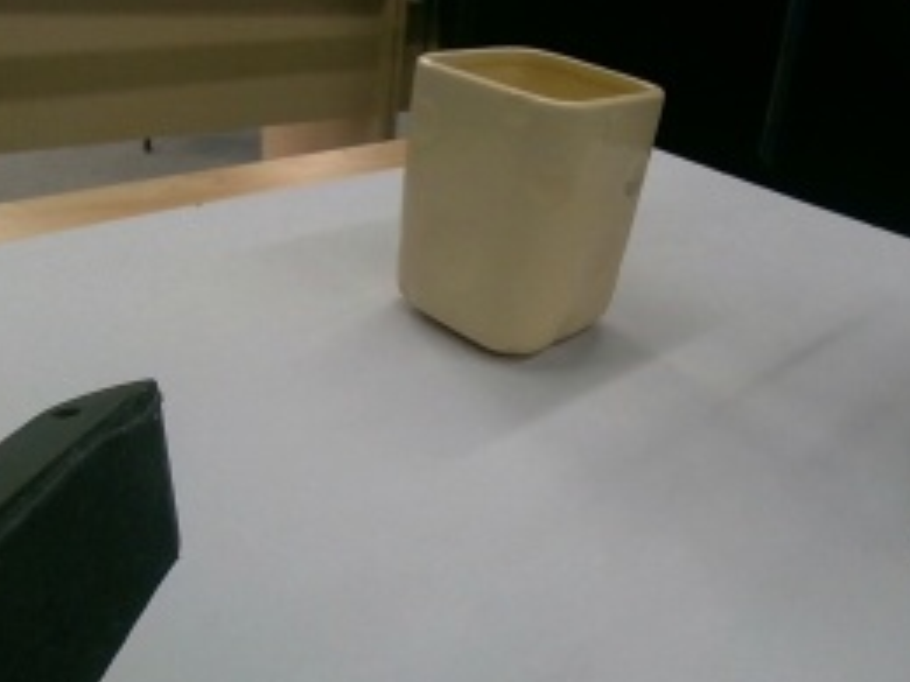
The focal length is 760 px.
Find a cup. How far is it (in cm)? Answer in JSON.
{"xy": [526, 194], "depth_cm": 28.7}
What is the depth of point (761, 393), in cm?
34.2
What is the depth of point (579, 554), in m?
0.244
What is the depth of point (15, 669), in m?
0.064
